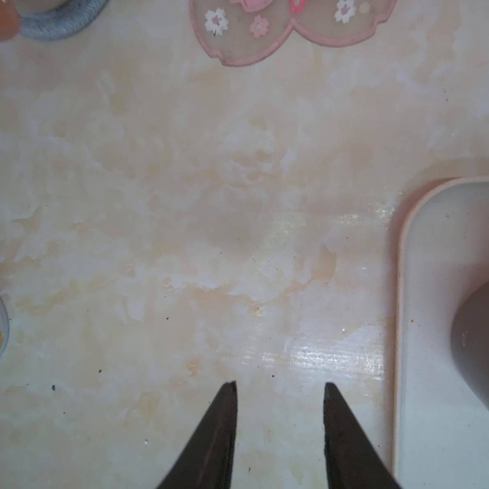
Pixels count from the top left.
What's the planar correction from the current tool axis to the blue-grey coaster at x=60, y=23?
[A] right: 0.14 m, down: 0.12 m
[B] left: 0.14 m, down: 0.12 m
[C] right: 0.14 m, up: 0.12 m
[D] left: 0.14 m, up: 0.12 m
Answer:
[D]
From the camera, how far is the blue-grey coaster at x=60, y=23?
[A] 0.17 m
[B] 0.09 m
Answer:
[A]
